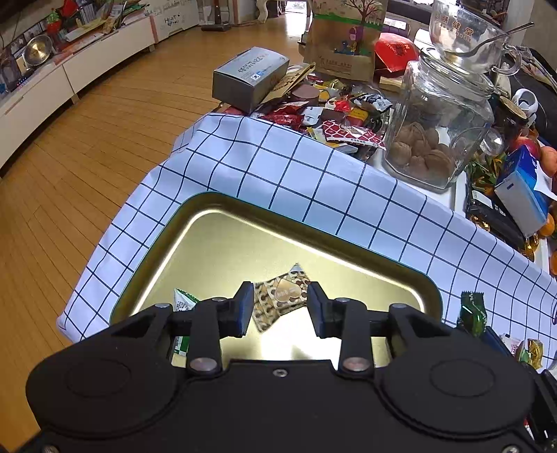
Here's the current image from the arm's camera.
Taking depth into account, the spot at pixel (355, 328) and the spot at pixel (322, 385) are 28 mm apart.
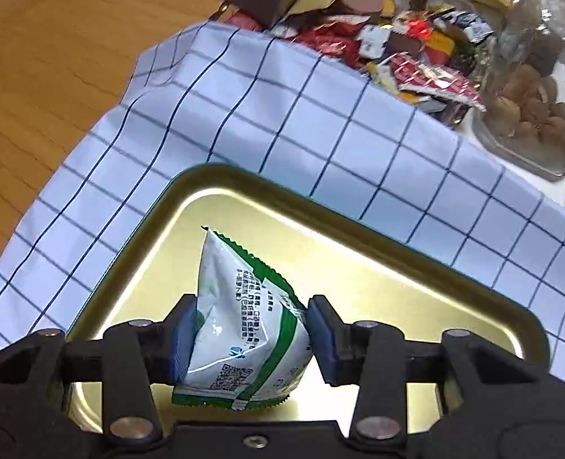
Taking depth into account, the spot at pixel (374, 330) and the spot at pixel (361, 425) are 39 mm apart.
